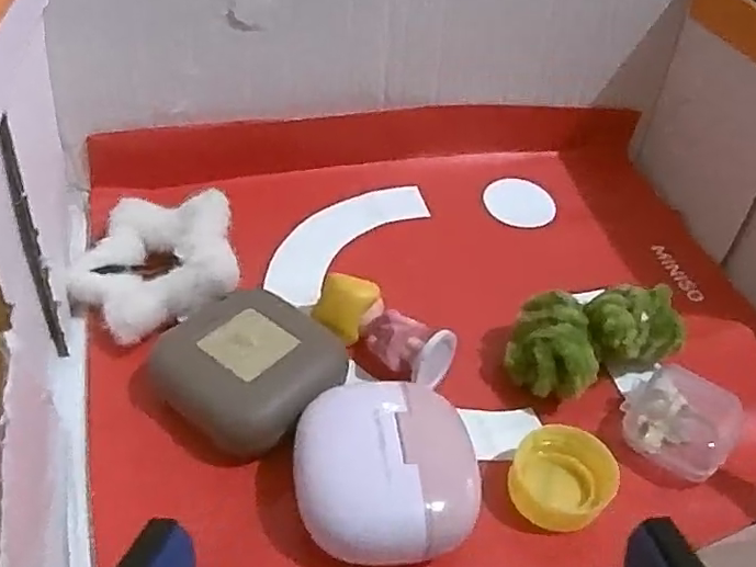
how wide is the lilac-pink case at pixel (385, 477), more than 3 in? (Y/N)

N

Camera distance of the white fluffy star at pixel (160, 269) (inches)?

8.6 in or so.

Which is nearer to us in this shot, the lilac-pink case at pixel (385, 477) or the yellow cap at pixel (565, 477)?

Looks like the lilac-pink case.

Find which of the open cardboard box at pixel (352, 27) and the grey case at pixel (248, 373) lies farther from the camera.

The open cardboard box, by depth.

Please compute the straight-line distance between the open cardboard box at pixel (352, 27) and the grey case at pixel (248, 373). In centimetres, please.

Roughly 14.8 cm.

